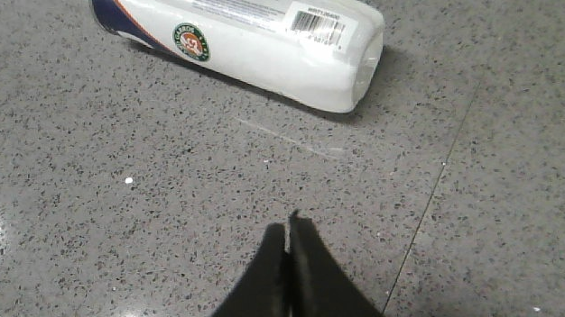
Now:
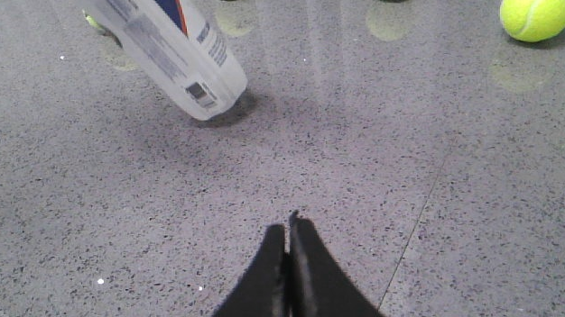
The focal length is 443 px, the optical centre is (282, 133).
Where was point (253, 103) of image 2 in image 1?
hidden
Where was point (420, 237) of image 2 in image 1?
[433, 217]
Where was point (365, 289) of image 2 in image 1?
[372, 283]
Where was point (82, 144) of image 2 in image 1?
[40, 80]
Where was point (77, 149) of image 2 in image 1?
[35, 88]
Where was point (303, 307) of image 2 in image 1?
on the gripper
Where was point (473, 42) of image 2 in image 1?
out of view
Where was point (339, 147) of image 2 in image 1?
hidden
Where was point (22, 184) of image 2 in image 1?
out of view
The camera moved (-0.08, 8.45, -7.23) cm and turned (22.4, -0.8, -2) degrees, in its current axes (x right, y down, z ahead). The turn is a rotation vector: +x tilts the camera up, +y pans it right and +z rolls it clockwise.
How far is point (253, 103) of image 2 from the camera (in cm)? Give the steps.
In image 1: hidden, so can't triangulate
Depth ≈ 45.8 cm
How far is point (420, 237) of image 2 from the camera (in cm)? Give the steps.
In image 1: (433, 217)
Lens distortion: small
Corrected for the turn = (433, 217) rotated by (-22.4, 0.8, 2) degrees = (460, 430)
Disparity in y = 430 - 237 = 193 px
Pixels from centre = 430 - 133 = 297 px
Depth = (focal length * move down - pixels from centre * move ahead) / disparity = (443 * 8.45 - 297 * (-7.23)) / 193 = (3743.35 - (-2147.31)) / 193 = 5890.66 / 193 = 30.5 cm
